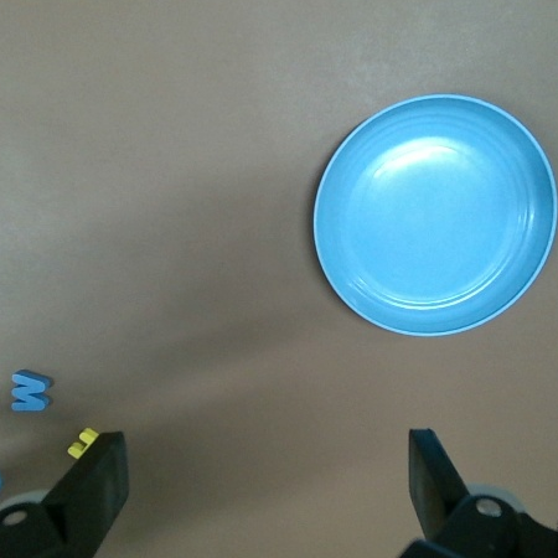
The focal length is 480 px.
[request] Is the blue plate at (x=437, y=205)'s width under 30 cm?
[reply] yes
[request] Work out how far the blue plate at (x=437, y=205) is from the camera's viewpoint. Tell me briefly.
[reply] 40.5 cm from the camera.
